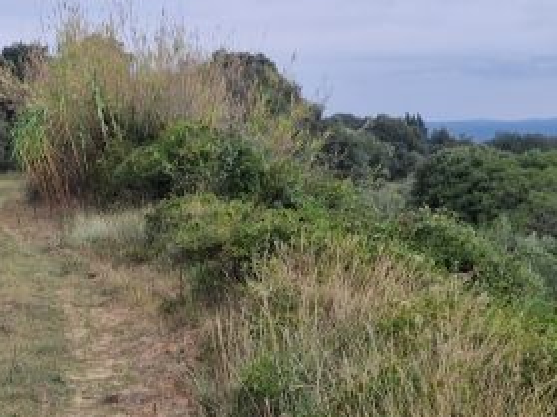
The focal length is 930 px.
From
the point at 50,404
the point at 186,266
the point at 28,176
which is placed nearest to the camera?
the point at 50,404

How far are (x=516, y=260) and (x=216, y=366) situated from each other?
169 inches

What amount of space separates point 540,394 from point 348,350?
98 centimetres

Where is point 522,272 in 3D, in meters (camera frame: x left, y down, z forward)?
(-1.91, 0.49, 7.65)

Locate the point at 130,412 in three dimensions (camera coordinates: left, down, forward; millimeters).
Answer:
(784, 1060, 4965)

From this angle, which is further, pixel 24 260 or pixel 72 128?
pixel 72 128

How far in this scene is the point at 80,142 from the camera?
43.8 ft

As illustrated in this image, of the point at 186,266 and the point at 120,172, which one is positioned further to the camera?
the point at 120,172

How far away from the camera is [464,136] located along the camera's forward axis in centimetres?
3528

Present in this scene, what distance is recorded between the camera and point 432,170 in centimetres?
2598

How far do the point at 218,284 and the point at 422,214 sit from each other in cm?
257

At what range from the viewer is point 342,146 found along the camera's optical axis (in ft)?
48.0

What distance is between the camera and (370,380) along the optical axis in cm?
393

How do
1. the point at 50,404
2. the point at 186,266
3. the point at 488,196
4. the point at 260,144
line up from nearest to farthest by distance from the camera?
the point at 50,404 → the point at 186,266 → the point at 260,144 → the point at 488,196

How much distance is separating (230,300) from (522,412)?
3224mm

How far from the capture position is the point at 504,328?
4750mm

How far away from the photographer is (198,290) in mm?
7110

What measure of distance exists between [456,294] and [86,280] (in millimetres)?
4151

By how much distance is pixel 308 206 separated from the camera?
368 inches

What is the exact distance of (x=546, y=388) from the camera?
12.8 feet

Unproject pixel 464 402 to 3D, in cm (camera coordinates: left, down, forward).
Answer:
(-69, 72, 367)

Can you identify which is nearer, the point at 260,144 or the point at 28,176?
the point at 260,144

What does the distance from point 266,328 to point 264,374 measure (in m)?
0.93
